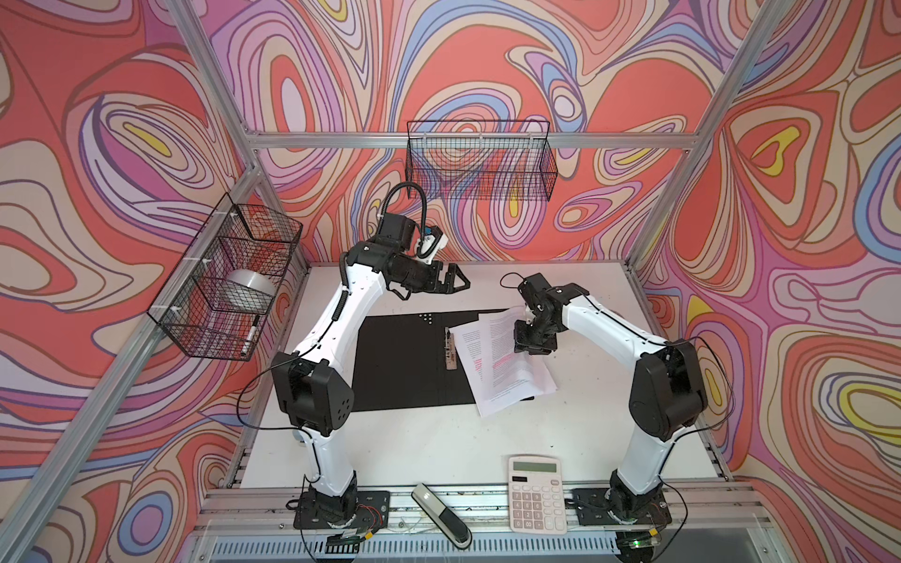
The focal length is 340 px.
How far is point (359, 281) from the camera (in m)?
0.557
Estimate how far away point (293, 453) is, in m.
0.821
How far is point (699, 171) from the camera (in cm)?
95.5
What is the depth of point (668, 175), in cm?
103.3
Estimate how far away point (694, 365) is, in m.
0.503
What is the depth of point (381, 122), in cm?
91.3
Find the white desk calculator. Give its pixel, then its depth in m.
(537, 502), 0.739 m
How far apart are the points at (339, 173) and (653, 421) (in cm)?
97.8
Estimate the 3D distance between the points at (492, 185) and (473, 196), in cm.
7.0
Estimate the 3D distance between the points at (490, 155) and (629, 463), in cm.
83.2
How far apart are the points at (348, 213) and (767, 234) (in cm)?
109.3
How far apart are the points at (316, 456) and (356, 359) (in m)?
0.435
